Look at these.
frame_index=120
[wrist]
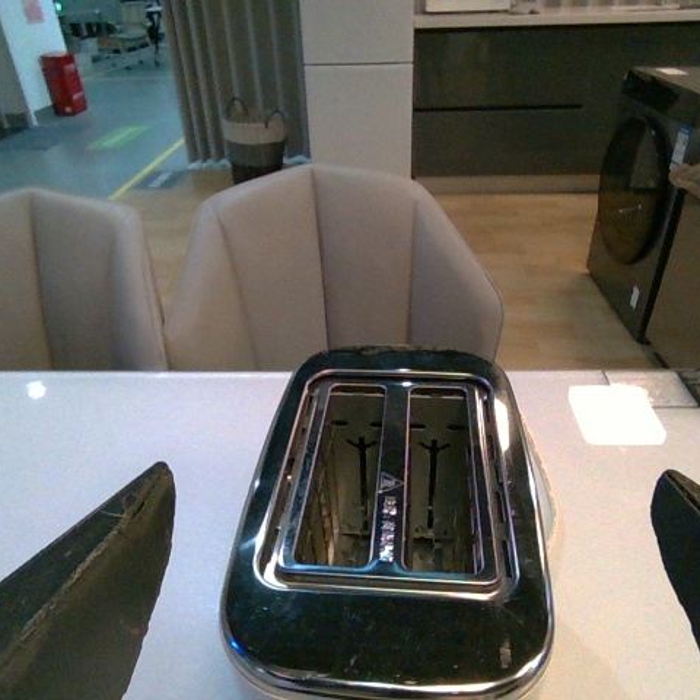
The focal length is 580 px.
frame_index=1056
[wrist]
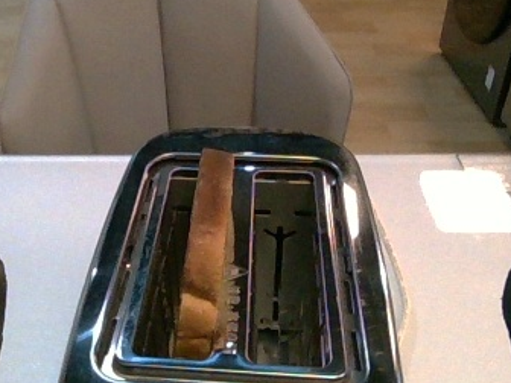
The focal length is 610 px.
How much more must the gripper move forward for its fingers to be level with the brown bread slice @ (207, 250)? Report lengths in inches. 5.9 inches.
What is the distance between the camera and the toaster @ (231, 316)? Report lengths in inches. 11.5 inches.
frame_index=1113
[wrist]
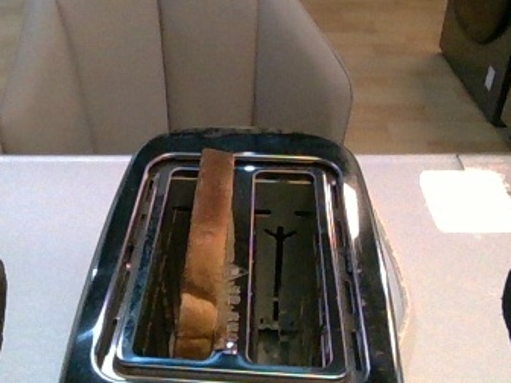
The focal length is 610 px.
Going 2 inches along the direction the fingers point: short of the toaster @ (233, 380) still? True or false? True.
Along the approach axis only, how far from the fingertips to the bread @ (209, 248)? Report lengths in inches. 5.9 inches.
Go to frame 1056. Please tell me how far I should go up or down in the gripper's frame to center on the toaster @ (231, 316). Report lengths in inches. Down 5.9 inches.
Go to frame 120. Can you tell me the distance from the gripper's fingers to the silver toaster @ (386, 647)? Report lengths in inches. 6.6 inches.
